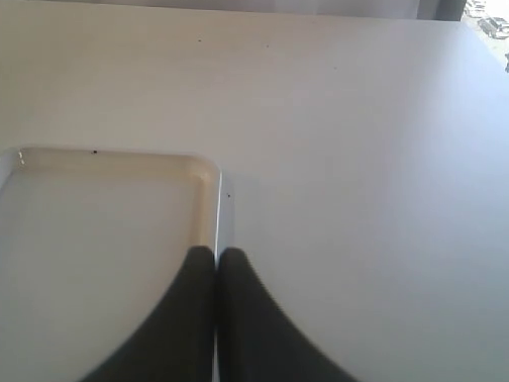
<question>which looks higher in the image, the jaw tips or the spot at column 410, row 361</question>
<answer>the jaw tips</answer>
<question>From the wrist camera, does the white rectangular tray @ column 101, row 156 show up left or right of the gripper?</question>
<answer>left</answer>
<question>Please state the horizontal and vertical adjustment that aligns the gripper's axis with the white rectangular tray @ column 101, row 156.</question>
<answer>88 millimetres left; 62 millimetres down</answer>
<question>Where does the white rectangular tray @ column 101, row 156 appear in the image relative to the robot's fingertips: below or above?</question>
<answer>above</answer>
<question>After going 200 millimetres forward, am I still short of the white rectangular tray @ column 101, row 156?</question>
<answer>yes</answer>
